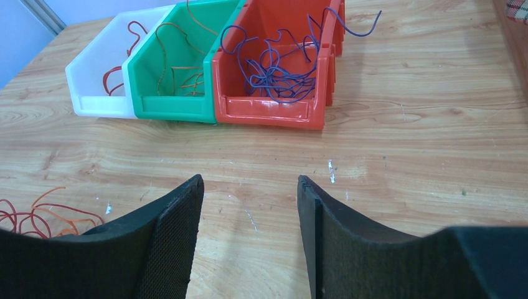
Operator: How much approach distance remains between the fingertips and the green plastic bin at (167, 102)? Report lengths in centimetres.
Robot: 16.8
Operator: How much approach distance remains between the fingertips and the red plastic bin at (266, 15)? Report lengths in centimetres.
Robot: 28.5
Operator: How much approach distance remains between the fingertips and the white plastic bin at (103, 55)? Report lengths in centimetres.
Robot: 29.3
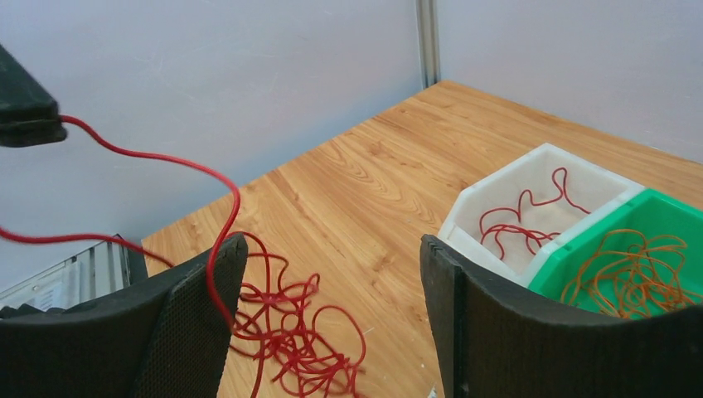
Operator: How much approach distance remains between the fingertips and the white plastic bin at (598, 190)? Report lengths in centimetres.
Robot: 18.3
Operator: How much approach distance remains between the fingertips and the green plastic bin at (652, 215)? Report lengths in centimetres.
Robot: 13.5
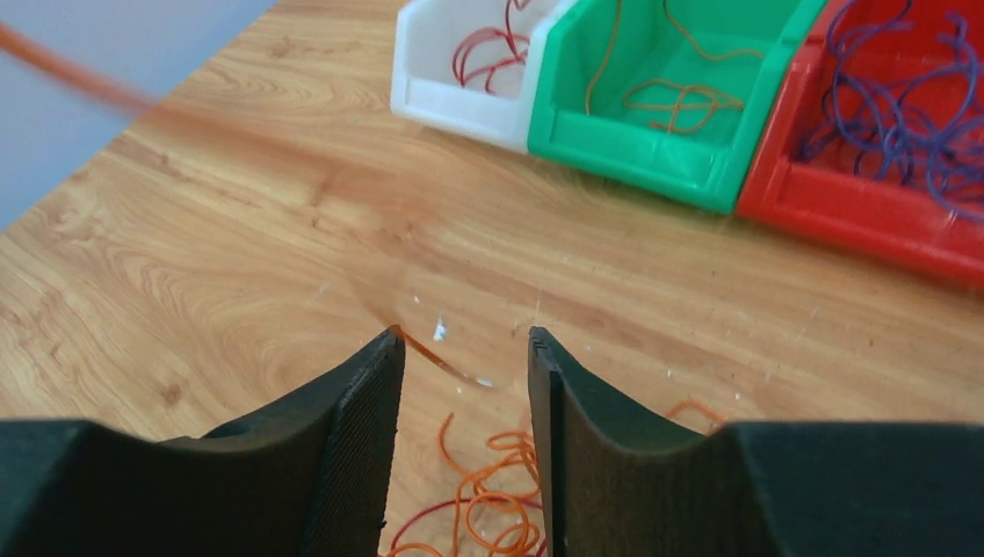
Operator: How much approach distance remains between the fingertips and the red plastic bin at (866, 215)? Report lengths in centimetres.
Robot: 7.1
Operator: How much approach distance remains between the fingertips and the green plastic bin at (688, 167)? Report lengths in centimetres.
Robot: 11.7
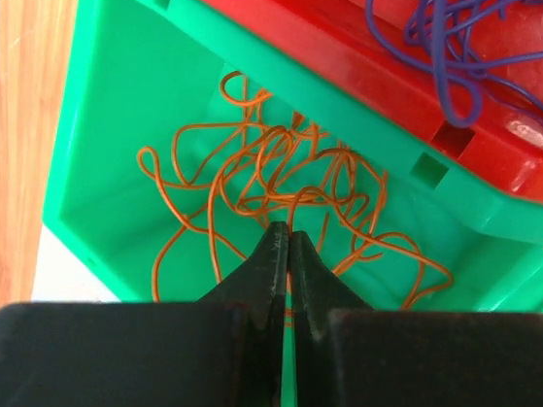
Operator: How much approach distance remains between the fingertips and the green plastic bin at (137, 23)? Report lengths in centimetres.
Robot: 5.2
